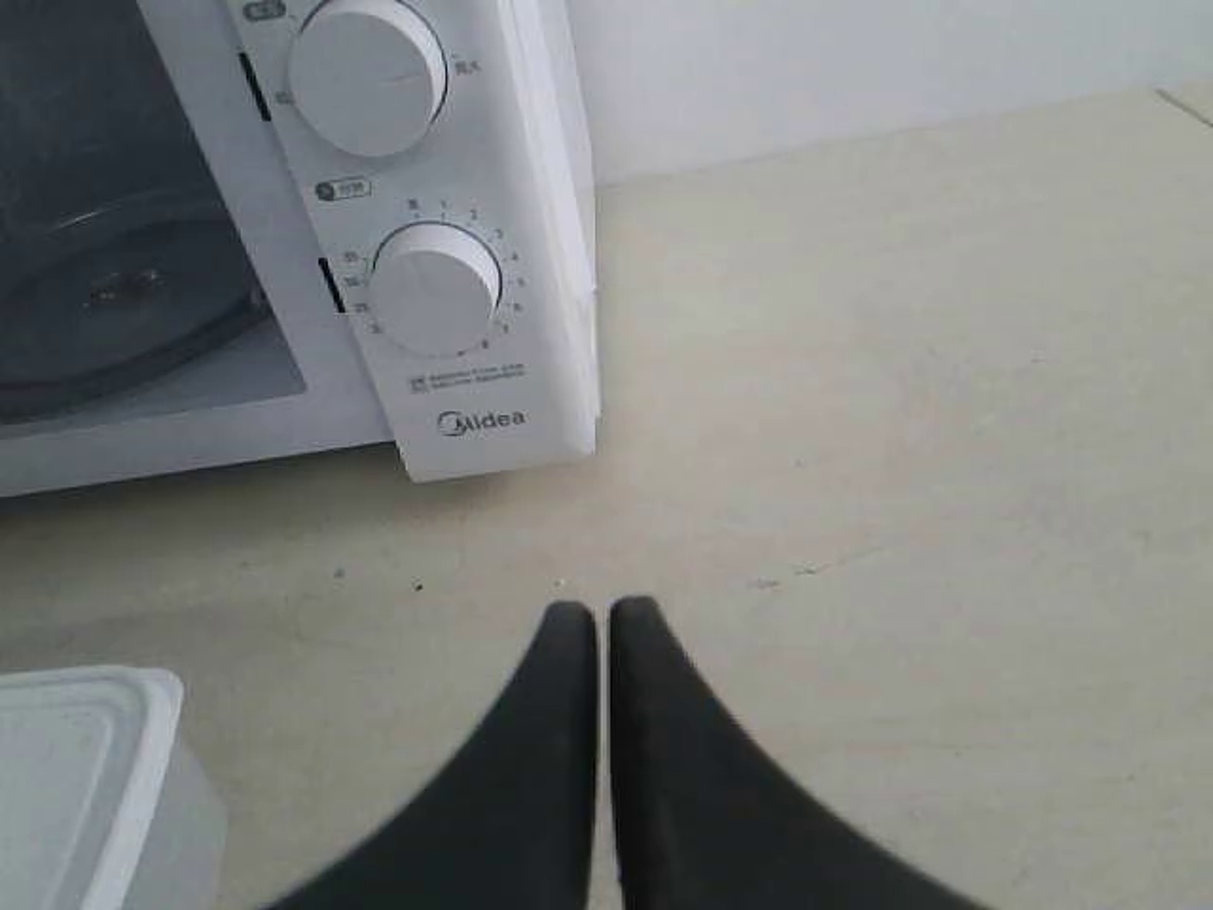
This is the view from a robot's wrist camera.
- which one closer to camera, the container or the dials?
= container
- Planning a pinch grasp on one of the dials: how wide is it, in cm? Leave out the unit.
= 4.3
